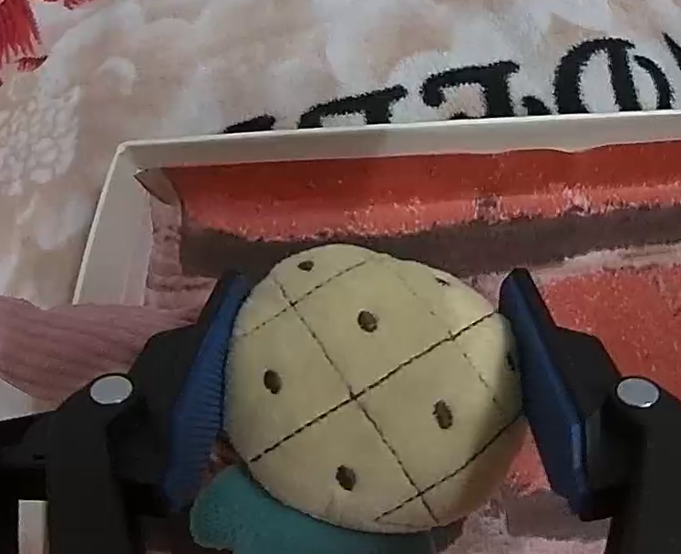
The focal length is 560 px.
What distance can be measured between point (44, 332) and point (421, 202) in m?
0.11

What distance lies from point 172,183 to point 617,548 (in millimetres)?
147

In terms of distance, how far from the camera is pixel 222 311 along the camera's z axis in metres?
0.11

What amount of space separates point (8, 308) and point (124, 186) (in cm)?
5.0

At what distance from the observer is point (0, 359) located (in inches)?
4.58

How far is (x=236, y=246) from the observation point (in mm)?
166

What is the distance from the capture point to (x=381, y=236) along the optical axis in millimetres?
164

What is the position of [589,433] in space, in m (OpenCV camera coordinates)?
(0.035, 0.024, 0.074)

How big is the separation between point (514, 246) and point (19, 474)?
0.448 ft

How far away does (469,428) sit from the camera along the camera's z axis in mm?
95

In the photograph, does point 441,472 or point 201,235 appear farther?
point 201,235

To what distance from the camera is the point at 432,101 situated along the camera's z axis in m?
0.18

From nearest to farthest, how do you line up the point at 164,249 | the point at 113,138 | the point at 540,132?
the point at 540,132 → the point at 164,249 → the point at 113,138

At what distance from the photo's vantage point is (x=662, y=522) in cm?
5.6

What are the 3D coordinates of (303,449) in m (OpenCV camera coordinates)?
(-0.007, 0.030, 0.095)

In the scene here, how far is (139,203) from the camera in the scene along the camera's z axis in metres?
0.16

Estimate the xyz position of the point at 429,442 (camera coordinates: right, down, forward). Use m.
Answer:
(0.015, 0.029, 0.094)

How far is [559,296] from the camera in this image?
0.15 metres

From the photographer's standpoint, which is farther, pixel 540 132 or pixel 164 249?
pixel 164 249

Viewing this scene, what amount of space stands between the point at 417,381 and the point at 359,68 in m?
0.14

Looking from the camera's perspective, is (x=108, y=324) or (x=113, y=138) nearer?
(x=108, y=324)

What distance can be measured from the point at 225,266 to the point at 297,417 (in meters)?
0.08

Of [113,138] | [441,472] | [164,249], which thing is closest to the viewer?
[441,472]
